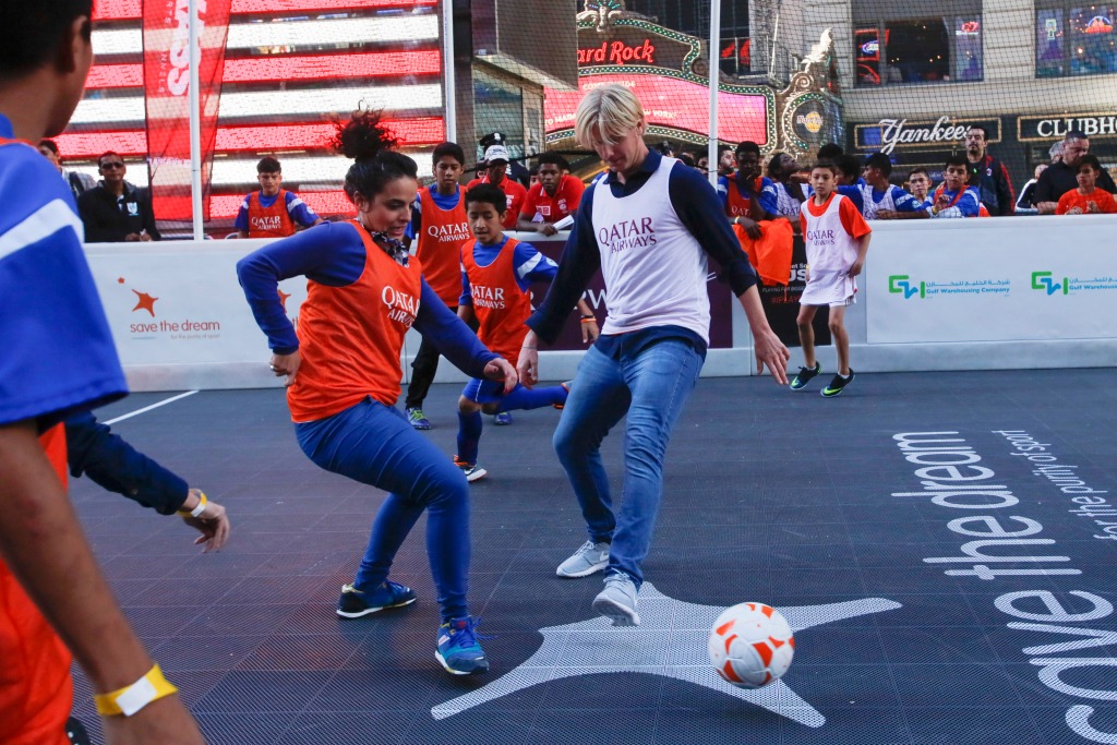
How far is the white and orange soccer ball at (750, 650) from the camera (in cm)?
332.2
